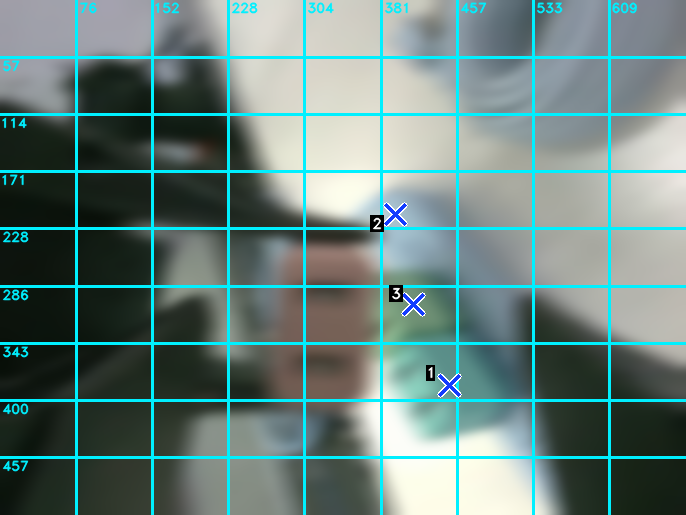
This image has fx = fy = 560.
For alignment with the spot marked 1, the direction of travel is right.
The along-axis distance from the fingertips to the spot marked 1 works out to 1.7 cm.
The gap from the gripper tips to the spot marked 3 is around 11.5 cm.
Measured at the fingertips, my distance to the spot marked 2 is 17.2 cm.
